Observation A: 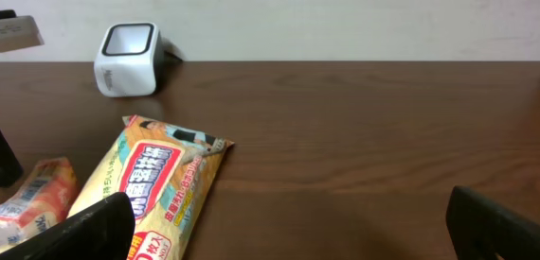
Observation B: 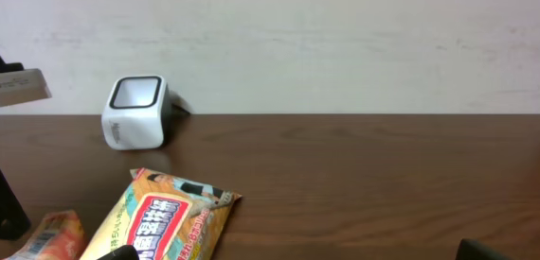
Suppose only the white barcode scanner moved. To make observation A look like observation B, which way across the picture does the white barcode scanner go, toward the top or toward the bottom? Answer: toward the bottom
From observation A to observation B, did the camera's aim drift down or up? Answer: up
